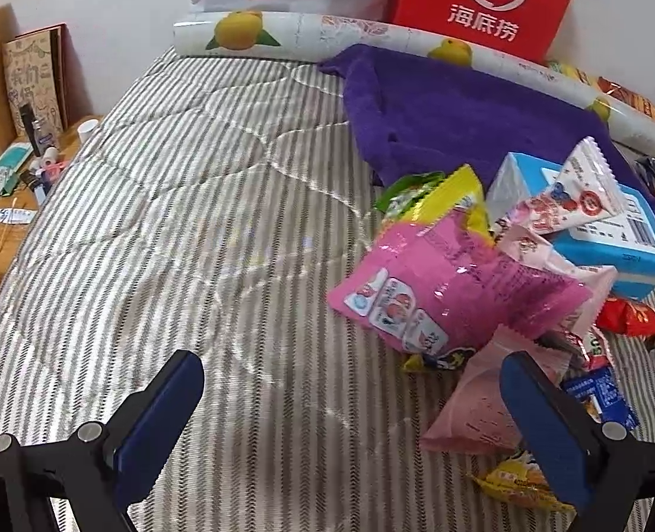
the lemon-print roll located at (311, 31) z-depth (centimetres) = 34.3
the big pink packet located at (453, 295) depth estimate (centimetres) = 15.0
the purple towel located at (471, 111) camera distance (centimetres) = 36.7
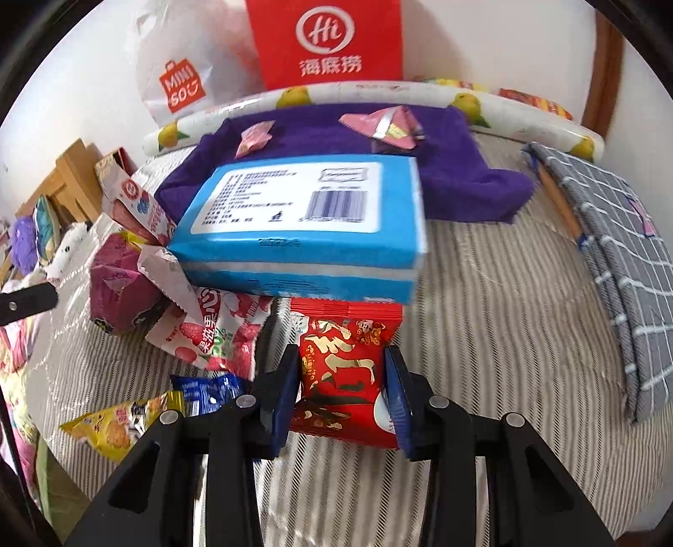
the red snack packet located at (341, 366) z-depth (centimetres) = 10.1
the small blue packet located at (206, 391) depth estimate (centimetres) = 12.4
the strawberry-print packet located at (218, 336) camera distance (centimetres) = 13.6
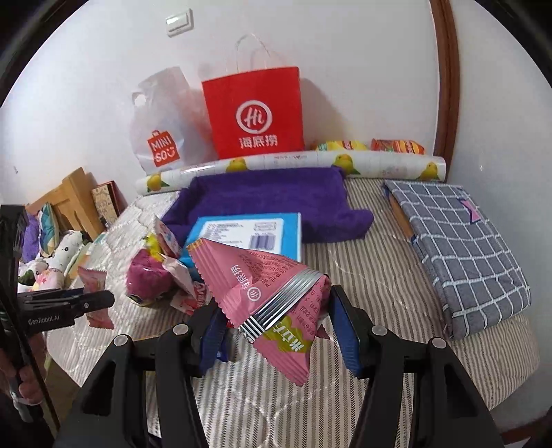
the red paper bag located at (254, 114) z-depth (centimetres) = 44.1
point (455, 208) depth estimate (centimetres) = 32.2
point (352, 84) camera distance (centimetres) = 46.9
